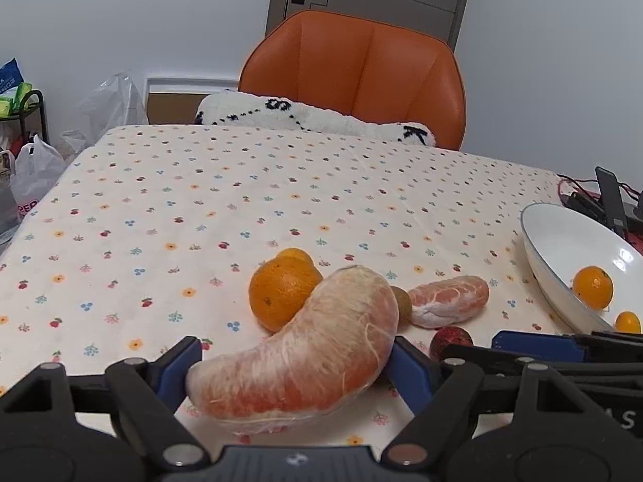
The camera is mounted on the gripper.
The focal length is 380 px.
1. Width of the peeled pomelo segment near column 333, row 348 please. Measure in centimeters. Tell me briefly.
Probably around 3.5 cm.
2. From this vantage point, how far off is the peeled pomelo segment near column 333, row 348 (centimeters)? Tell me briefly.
Depth: 13.0 cm.
